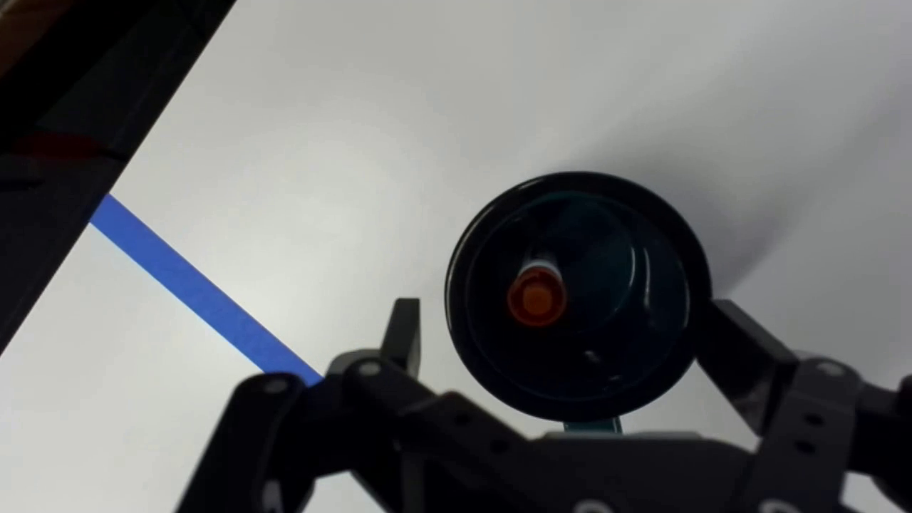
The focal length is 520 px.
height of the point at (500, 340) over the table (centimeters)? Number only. 8.1
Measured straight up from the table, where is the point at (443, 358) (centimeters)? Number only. 0.0
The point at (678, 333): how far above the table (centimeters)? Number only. 9.0
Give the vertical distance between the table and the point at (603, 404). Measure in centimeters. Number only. 9.3
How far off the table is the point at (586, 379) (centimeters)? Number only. 7.8
